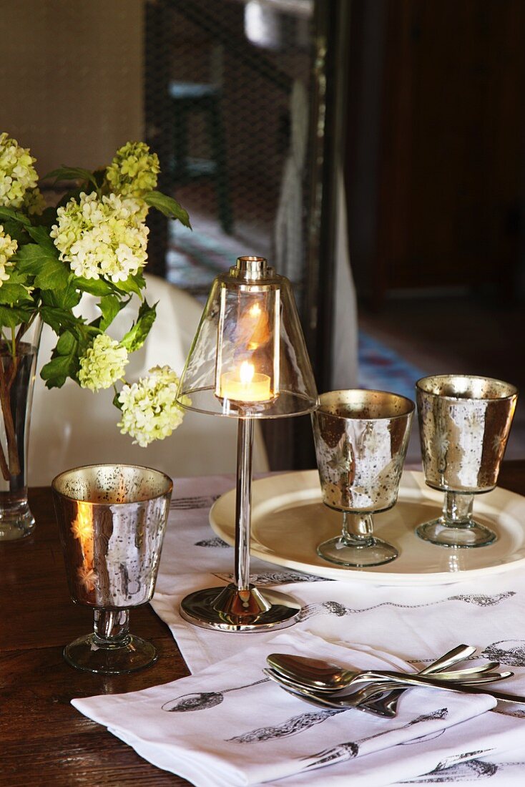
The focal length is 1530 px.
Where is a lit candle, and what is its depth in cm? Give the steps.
Location: (245, 385)
Opposite edges: (220, 382), (271, 388)
Size in the image = √((271 - 220)² + (388 - 382)²) = 51 px
Actual size ≈ 3.8 cm
Distance from the camera = focal length · actual size / size in the image = 1530 · 3.8 / 51 = 114.0 cm
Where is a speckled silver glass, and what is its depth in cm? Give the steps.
Location: (111, 556)
Opposite edges: (109, 674), (112, 464)
Size in the image = √((112 - 109)² + (674 - 464)²) = 210 px
Actual size ≈ 14.6 cm
Distance from the camera = focal length · actual size / size in the image = 1530 · 14.6 / 210 = 106.4 cm
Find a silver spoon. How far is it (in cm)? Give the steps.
Location: (352, 673)
Opposite edges: (267, 659), (508, 675)
Size in the image = √((508 - 267)² + (675 - 659)²) = 242 px
Actual size ≈ 16.3 cm
Distance from the camera = focal length · actual size / size in the image = 1530 · 16.3 / 242 = 103.1 cm
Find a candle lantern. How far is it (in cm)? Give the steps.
Location: (246, 392)
Opposite edges: (237, 628), (252, 257)
Size in the image = √((252 - 237)² + (628 - 257)²) = 371 px
Actual size ≈ 27.5 cm
Distance from the camera = focal length · actual size / size in the image = 1530 · 27.5 / 371 = 113.4 cm
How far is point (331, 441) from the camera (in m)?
1.237
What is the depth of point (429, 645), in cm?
112.2
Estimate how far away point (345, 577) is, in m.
1.221
